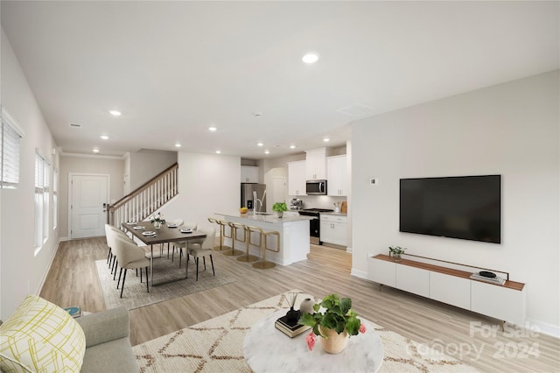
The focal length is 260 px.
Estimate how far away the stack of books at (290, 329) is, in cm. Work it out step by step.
Endpoints: (275, 320), (305, 332)
Actual size ~ 23.7 cm
Apparent size = sqrt((305 - 275)**2 + (332 - 320)**2) = 32 px
Depth = focal length * actual size / apparent size = 260 * 23.7 / 32 = 192.6 cm
